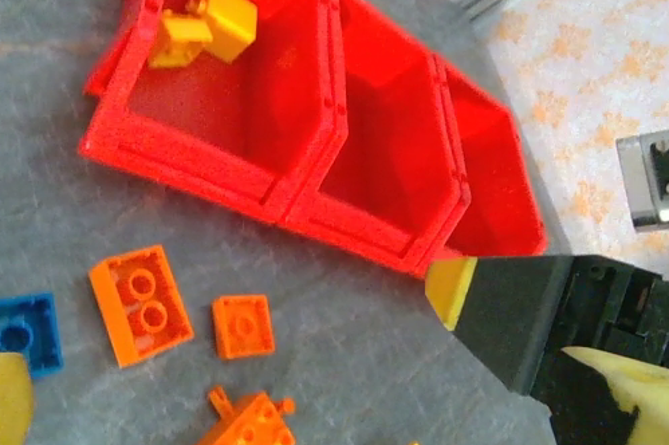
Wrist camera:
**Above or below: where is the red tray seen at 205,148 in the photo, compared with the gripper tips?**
The red tray seen at 205,148 appears above the gripper tips in the photo.

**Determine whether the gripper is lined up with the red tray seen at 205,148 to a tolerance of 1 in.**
no

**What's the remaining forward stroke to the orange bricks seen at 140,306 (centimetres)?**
I'd say 13.0 cm.

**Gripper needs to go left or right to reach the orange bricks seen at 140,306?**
Hmm, left.

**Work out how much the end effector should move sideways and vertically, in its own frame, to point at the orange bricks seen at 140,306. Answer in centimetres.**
The gripper should go 6.9 cm left and 9.1 cm down.

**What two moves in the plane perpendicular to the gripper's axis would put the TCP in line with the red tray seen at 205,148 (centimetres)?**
In the end effector's frame, pointing the fingers straight at the red tray seen at 205,148 calls for a shift of 4.2 cm left and 3.2 cm down.

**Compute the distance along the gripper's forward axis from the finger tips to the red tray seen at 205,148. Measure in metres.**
Around 0.186 m forward.

